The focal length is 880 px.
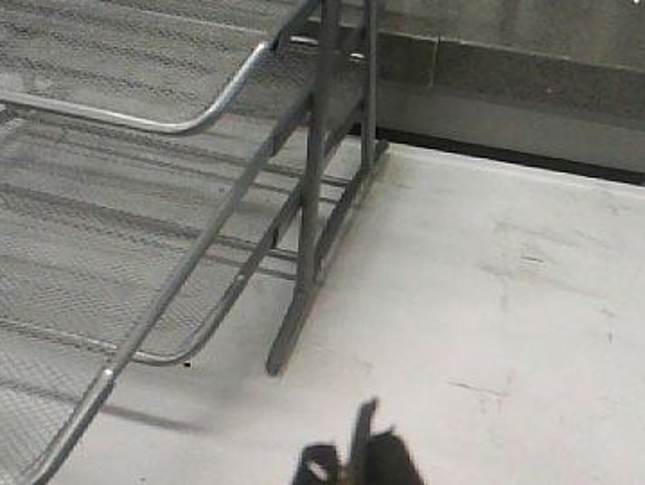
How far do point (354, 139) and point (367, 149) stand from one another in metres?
0.048

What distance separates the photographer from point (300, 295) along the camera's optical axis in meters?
0.529

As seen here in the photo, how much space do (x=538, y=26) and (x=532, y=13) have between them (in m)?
0.028

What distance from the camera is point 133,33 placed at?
485mm

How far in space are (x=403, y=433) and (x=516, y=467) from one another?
0.199ft

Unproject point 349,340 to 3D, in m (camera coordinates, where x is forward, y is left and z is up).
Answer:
(0.527, -0.016, -0.059)

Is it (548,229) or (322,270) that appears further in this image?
(548,229)

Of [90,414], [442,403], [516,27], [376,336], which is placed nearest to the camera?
[90,414]

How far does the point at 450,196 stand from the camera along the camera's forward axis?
2.199ft

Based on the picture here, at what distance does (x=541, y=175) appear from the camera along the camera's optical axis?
70.4cm

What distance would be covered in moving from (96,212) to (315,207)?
0.176m

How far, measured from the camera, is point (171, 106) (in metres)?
0.409

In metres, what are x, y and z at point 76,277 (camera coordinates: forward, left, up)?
(0.551, 0.152, -0.022)

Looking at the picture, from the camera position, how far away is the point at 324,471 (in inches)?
3.98

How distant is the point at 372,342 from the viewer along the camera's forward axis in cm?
52.7

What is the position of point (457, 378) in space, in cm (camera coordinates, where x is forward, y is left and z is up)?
(50.4, -7.7, -7.8)

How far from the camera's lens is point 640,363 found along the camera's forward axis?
524 mm

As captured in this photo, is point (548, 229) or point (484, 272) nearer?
point (484, 272)

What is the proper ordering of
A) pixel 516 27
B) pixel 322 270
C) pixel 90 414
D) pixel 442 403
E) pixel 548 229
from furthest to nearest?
pixel 516 27 → pixel 548 229 → pixel 322 270 → pixel 442 403 → pixel 90 414

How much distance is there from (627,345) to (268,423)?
0.751 feet

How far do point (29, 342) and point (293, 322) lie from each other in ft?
0.493

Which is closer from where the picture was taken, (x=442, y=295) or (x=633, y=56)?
(x=442, y=295)

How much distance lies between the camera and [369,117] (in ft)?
2.076
